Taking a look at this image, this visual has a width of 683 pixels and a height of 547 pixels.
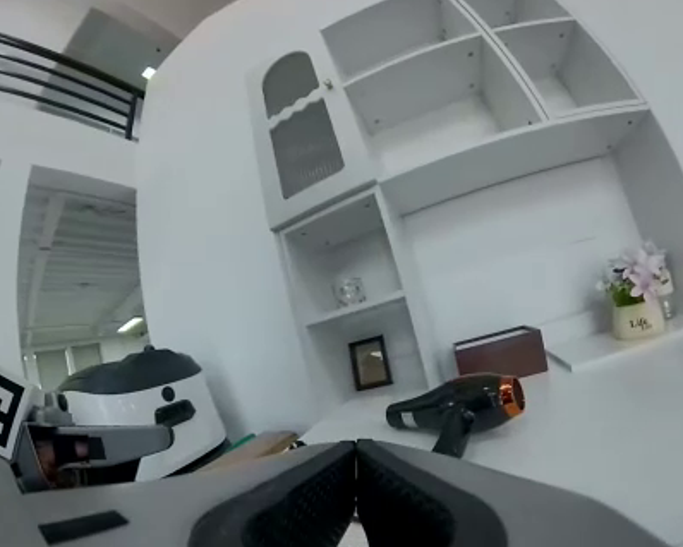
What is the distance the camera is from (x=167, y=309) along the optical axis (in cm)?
132.1

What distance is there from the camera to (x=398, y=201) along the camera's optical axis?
2.281 feet

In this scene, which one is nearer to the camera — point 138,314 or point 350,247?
point 350,247

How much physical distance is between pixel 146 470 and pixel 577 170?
5.208ft

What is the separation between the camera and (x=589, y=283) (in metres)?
0.553

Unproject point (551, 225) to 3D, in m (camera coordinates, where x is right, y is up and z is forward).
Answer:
(0.590, 0.157, 0.617)

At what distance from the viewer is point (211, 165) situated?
1.225 meters

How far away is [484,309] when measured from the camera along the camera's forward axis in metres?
0.675

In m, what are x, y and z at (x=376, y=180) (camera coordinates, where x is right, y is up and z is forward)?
(0.077, 0.209, 0.577)

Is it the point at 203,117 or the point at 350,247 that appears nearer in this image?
the point at 350,247

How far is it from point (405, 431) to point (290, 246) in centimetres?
52.1

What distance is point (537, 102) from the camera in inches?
17.57

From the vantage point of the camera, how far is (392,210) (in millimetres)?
645

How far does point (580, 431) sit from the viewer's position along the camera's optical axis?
217 millimetres

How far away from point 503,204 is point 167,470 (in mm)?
1331

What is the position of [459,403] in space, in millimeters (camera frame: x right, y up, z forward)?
(168, -182, 317)

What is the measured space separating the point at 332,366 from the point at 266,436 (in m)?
0.419

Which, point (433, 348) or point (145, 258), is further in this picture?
point (145, 258)

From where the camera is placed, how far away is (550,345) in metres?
0.570

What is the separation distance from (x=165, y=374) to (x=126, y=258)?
2.929 meters

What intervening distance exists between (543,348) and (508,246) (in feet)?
1.052

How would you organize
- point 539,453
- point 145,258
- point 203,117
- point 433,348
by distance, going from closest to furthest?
point 539,453 → point 433,348 → point 203,117 → point 145,258

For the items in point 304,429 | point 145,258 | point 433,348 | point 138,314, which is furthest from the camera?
point 138,314
